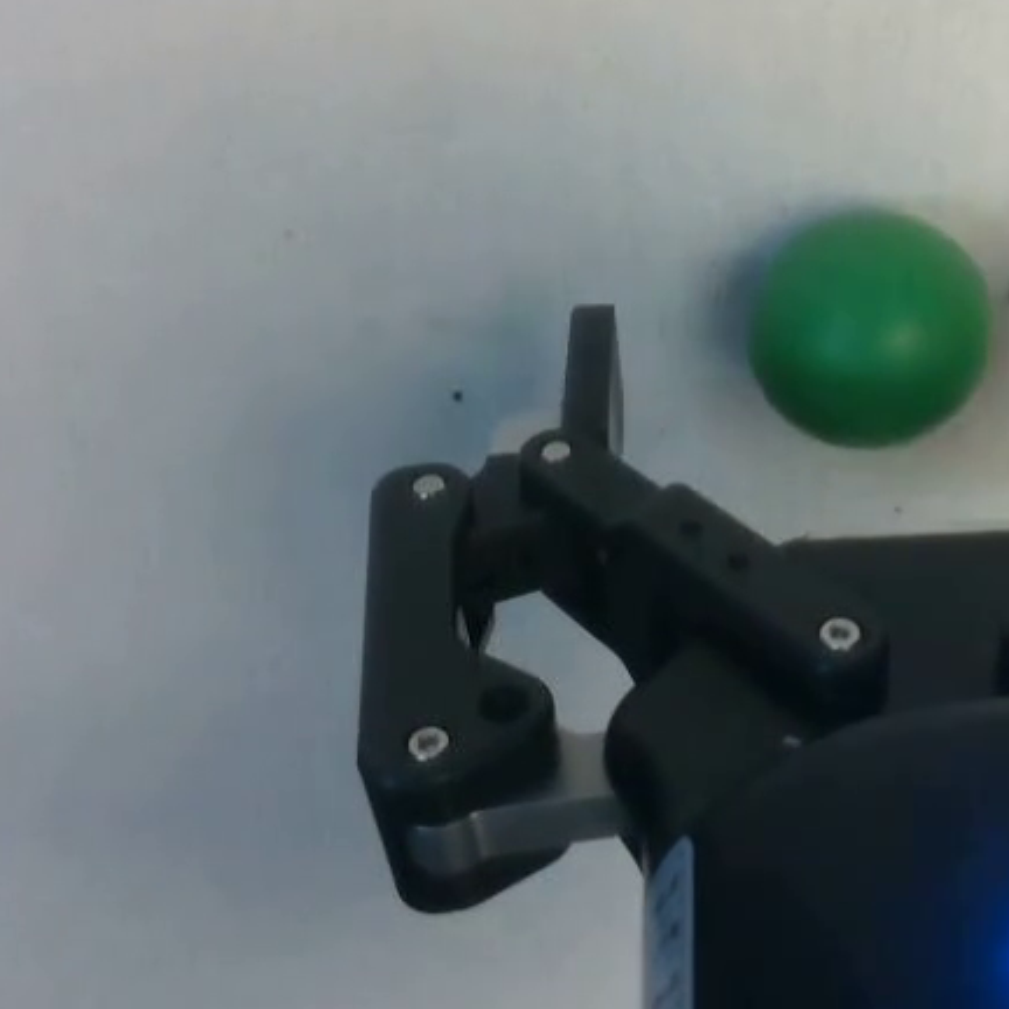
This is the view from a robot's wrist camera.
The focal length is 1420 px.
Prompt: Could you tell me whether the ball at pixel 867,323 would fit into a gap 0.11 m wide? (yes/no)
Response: yes

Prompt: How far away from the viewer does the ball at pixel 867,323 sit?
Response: approx. 23.8 cm

